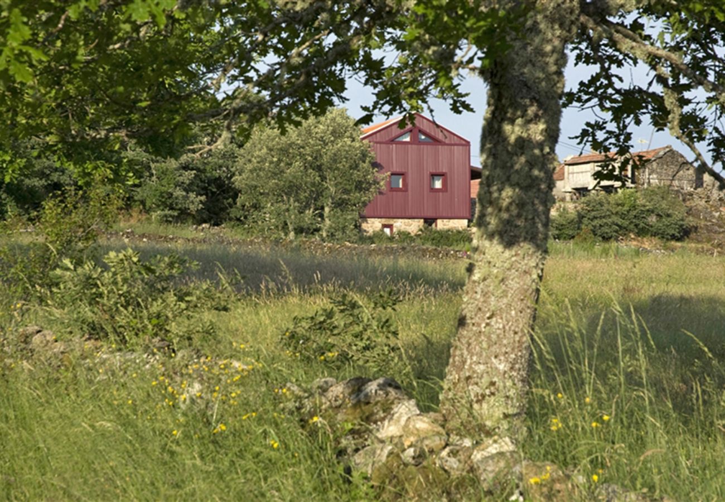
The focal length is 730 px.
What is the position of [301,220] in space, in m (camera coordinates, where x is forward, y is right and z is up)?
(34.91, -2.92, 1.45)

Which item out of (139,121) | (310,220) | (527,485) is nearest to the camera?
(527,485)

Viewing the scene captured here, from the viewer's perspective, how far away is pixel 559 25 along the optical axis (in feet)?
16.0

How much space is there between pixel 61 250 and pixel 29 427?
17.3 ft

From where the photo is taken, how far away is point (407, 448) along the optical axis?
4.24 meters

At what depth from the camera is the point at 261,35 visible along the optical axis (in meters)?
5.36

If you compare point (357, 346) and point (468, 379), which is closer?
point (468, 379)

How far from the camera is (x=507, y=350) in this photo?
4.80 metres

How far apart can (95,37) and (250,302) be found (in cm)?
706

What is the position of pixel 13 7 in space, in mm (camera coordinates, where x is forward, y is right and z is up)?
(3244, -1550, 1082)

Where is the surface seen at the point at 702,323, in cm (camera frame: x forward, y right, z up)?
(1144, 532, -113)

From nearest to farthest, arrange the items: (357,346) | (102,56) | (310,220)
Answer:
(102,56) < (357,346) < (310,220)

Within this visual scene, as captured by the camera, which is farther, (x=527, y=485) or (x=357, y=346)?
(x=357, y=346)

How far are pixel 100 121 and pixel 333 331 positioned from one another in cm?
310

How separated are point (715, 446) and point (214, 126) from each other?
13.5 ft

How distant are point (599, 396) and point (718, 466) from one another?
4.14 ft

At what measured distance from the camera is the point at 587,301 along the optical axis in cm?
1284

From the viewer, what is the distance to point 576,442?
382 cm

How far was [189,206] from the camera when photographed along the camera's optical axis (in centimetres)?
3600

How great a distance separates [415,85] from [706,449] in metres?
3.77

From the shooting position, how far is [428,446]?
13.9ft

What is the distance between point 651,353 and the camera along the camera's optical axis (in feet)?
26.9

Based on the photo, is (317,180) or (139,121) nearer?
(139,121)
